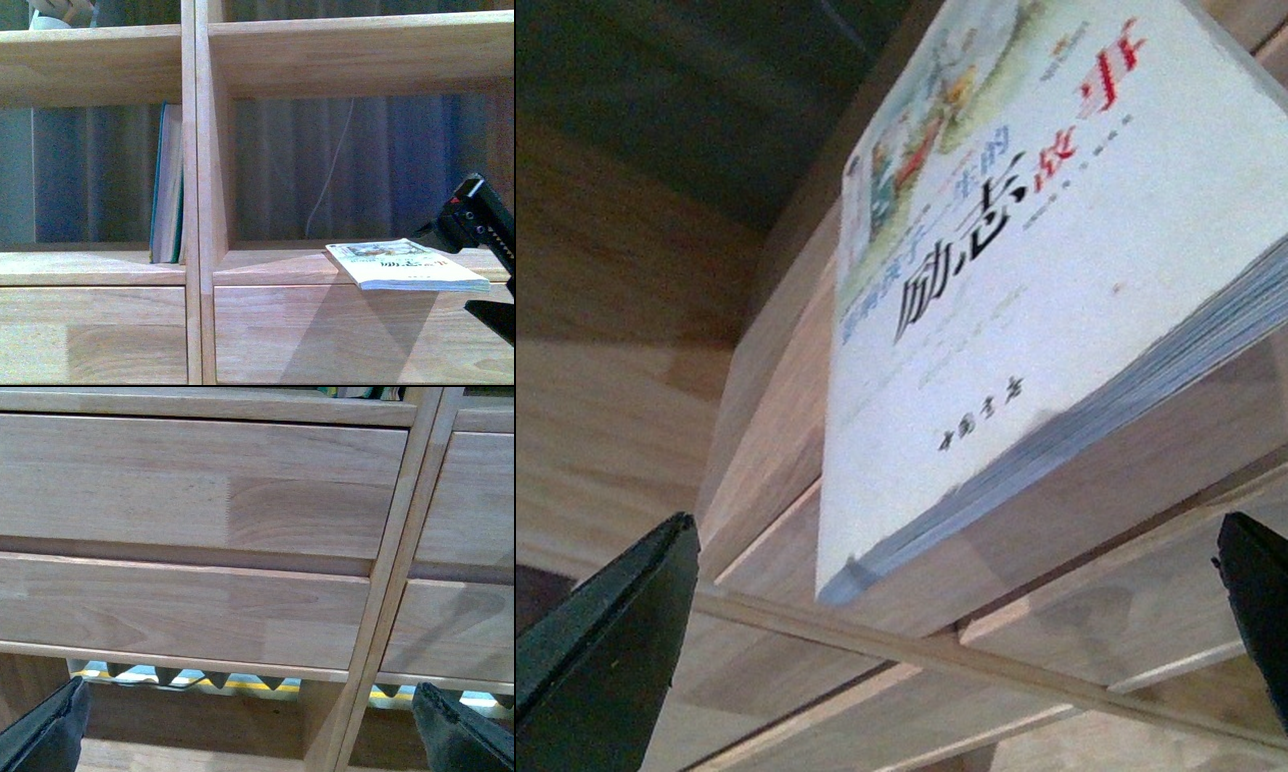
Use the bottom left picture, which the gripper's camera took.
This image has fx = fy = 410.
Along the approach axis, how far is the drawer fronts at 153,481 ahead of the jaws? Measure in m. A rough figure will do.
0.35 m
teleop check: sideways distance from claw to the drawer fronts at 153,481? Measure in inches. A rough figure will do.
3 in left
